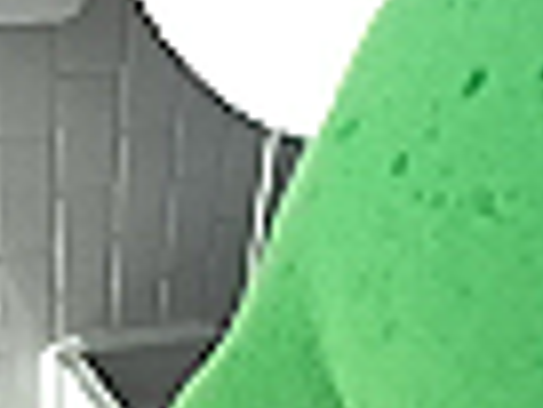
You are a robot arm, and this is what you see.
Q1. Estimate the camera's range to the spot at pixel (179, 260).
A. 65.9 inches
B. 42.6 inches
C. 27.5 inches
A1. B

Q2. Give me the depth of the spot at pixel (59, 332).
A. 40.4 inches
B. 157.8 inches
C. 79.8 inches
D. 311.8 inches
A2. A

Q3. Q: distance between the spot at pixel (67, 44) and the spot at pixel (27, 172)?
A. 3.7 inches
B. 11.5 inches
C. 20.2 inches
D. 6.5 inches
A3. D

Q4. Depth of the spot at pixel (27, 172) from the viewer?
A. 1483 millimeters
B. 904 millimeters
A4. B

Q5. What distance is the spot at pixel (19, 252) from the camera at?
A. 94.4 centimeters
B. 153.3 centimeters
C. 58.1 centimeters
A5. A

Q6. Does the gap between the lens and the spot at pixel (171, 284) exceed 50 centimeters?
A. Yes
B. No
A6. A

